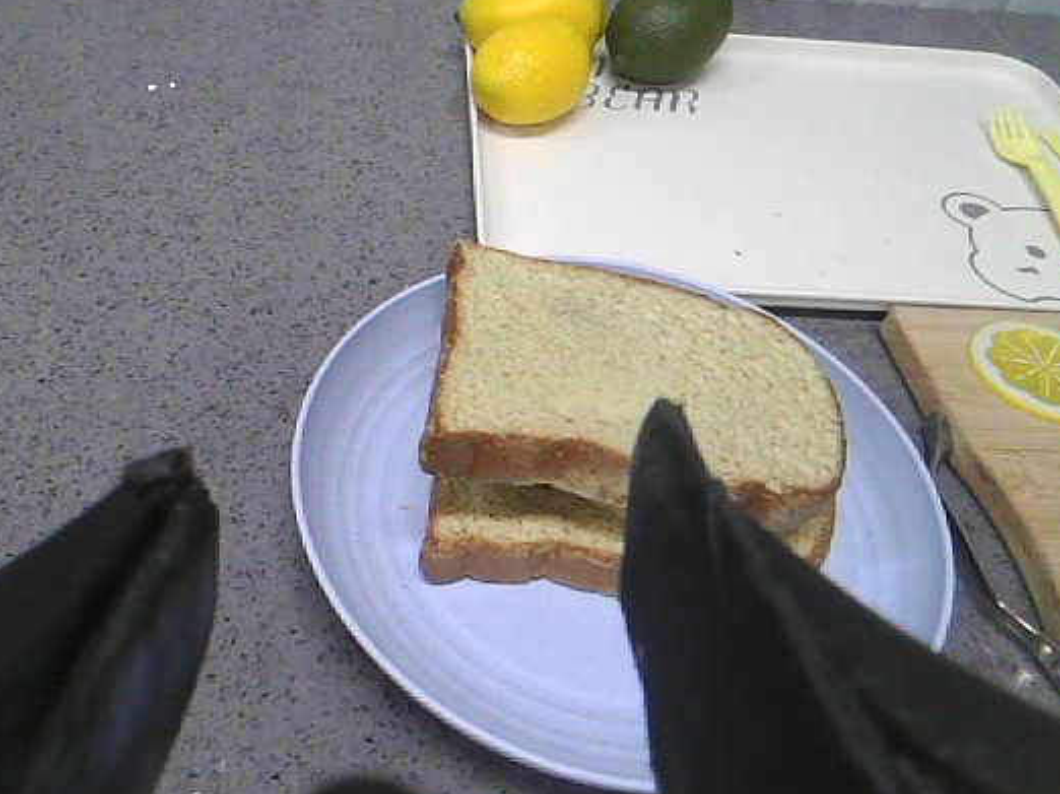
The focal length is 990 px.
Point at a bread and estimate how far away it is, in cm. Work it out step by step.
Position in the image: (559, 352)
Edge pixels: (439, 357), (843, 440)
Span in pixels = √((843 - 439)² + (440 - 357)²) = 412 px
Real span ≈ 14.1 cm
Depth = focal length × real span / span in pixels = 990 × 14.1 / 412 = 33.9 cm
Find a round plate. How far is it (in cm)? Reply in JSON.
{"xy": [524, 667], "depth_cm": 32.1}
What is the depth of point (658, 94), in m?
0.61
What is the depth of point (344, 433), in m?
0.36
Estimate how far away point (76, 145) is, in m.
0.52
